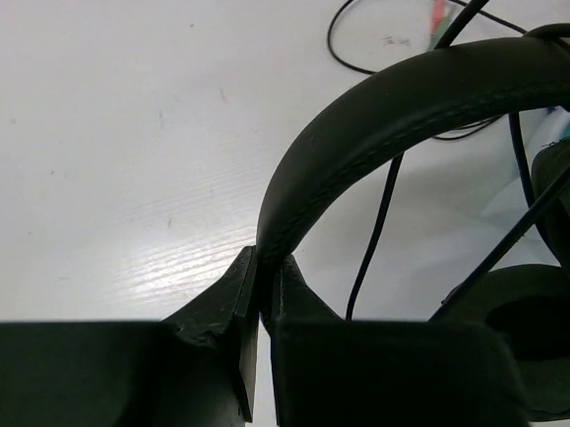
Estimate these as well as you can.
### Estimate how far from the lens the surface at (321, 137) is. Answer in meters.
0.113m

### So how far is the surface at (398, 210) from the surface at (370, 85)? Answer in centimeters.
25.8cm

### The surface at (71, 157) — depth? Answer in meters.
0.380m

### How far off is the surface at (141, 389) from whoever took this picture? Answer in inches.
1.4in

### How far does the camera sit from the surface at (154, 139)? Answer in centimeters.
37.7cm

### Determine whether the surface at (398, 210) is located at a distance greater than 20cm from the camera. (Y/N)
Y

